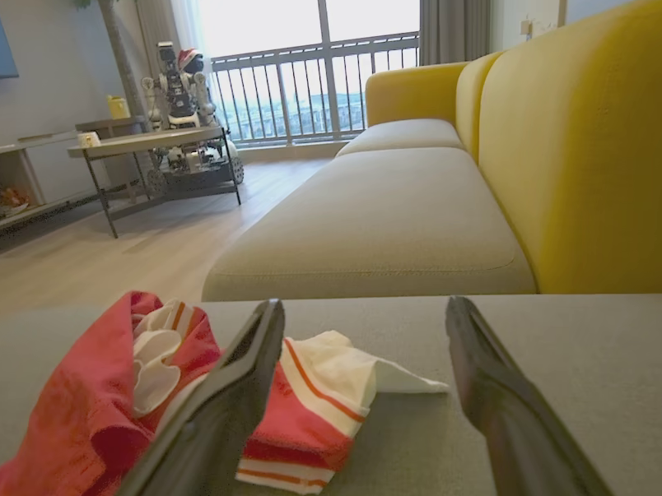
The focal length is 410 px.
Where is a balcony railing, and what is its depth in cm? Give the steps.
Location: (286, 91)
Endpoints: (312, 44), (324, 141)
Size in pixels = √((324 − 312)² + (141 − 44)²) = 98 px
Real size ≈ 73.6 cm
Depth = focal length × real size / size in pixels = 410 × 73.6 / 98 = 307.9 cm
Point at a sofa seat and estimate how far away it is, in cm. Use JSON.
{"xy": [389, 229], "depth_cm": 71.9}
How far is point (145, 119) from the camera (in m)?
2.58
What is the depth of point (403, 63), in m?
3.07
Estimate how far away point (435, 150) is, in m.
1.33
